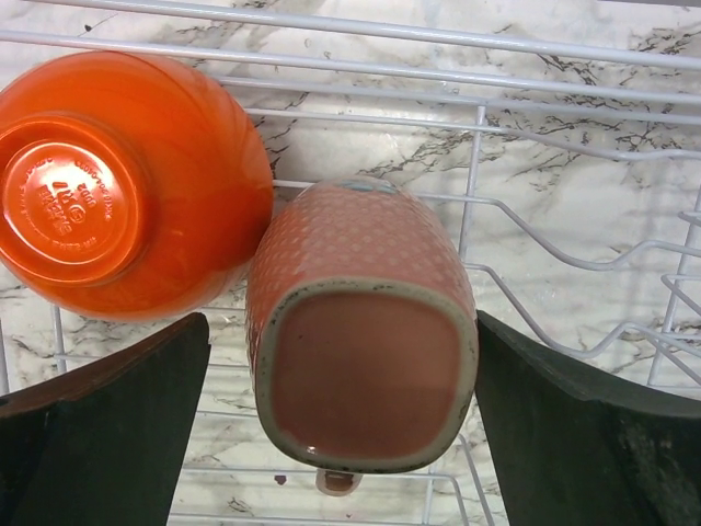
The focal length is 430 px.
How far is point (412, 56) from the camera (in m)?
0.20
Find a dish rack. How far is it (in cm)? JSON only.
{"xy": [471, 164], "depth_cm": 21.6}
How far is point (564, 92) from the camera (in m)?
0.21
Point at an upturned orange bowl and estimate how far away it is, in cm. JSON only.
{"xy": [122, 186], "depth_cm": 13.0}
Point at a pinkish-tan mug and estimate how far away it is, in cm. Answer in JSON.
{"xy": [362, 330], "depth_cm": 9.4}
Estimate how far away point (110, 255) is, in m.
0.14
